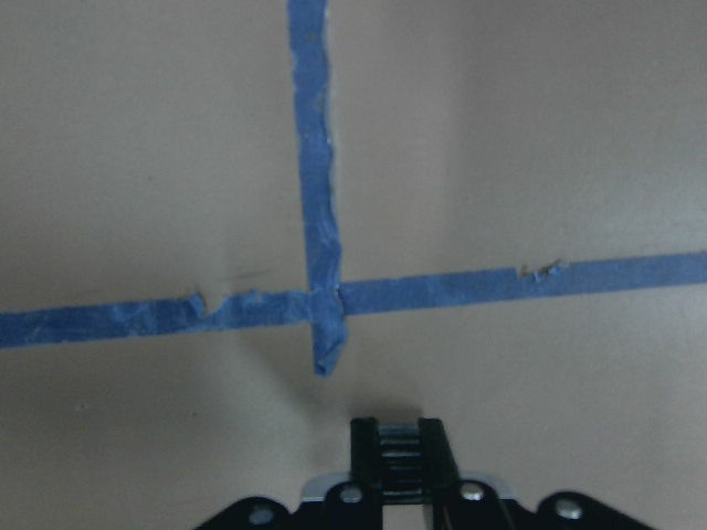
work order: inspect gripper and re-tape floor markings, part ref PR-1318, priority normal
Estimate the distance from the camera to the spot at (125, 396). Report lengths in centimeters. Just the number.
14.6
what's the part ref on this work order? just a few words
part ref PR-1318
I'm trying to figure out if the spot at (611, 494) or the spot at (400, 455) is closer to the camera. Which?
spot at (400, 455)
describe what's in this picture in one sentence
strips of worn blue tape cross on a plain greyish-beige surface, with a black gripper showing at the bottom edge.
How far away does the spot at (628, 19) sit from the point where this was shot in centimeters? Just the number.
13.6
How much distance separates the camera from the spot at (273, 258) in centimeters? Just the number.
14.1
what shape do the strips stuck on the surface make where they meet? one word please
cross
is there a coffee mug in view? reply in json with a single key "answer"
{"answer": "no"}
